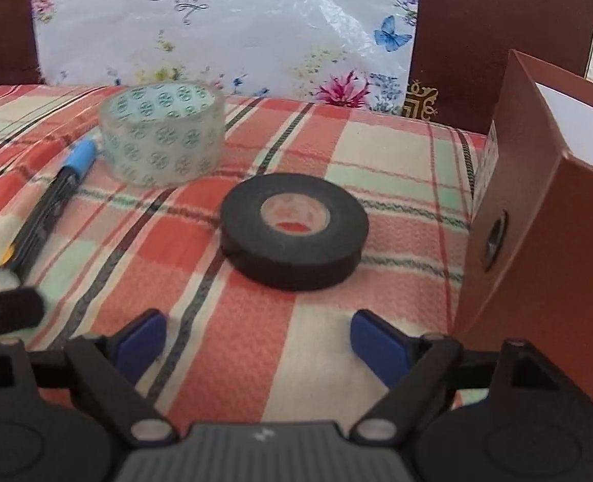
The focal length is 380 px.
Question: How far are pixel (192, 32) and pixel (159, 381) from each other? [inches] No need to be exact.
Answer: They're about 14 in apart.

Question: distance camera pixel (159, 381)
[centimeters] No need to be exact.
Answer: That's 13 cm.

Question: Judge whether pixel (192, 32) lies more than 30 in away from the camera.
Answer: no

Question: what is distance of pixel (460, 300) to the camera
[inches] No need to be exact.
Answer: About 7 in.

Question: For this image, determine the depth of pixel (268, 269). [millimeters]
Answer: That's 168 mm.

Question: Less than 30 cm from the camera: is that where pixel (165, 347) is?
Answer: yes

